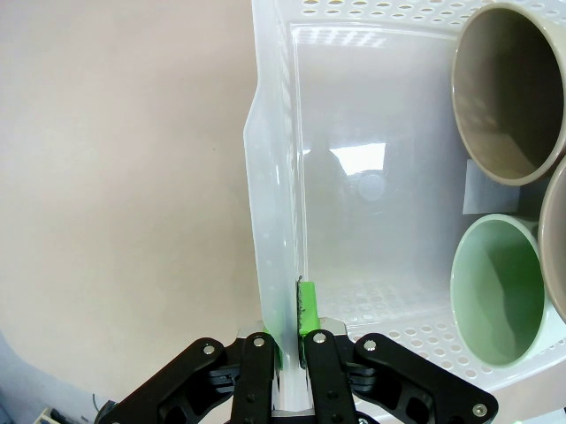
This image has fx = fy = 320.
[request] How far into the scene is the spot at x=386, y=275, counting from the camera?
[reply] 225 mm
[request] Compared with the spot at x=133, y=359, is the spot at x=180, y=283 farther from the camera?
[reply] no
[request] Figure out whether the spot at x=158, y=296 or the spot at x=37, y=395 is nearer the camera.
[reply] the spot at x=158, y=296
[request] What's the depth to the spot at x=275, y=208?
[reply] 109 mm
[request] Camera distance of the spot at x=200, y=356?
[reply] 97 mm
